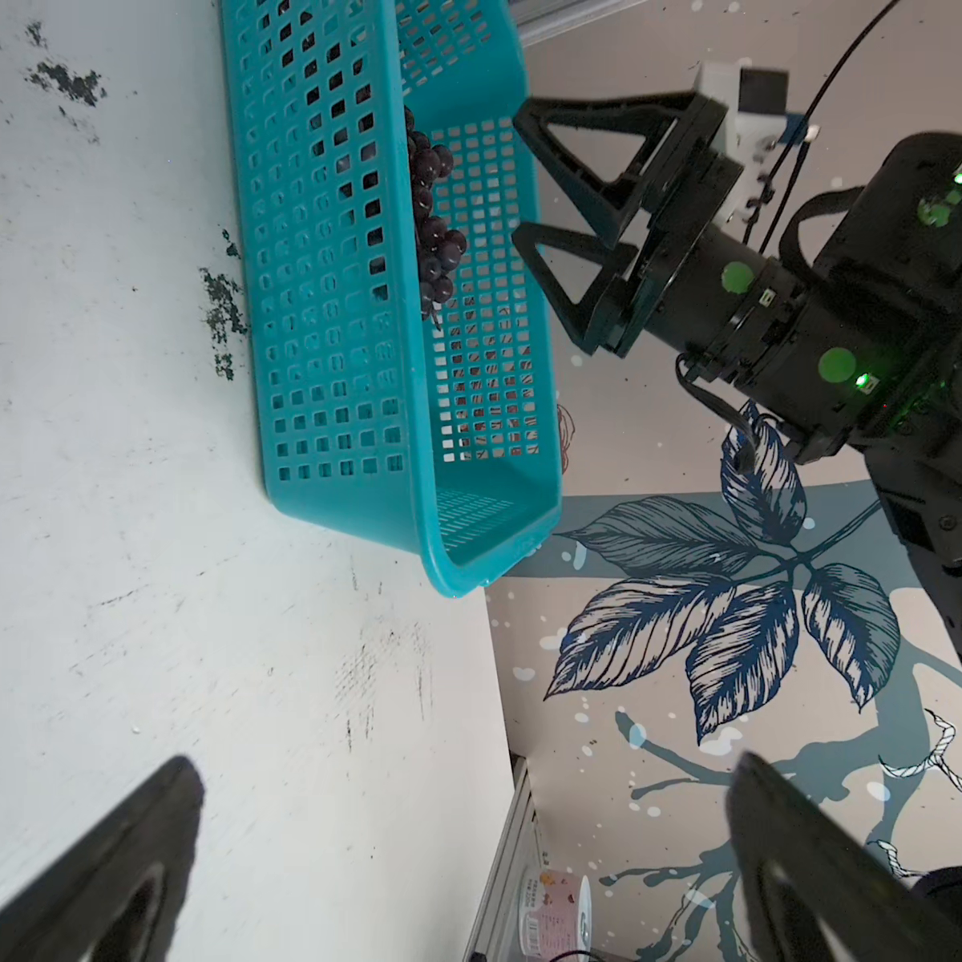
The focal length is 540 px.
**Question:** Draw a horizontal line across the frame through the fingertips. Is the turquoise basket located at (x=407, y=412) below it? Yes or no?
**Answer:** No.

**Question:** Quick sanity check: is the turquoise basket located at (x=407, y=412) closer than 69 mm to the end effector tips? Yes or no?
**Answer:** No.

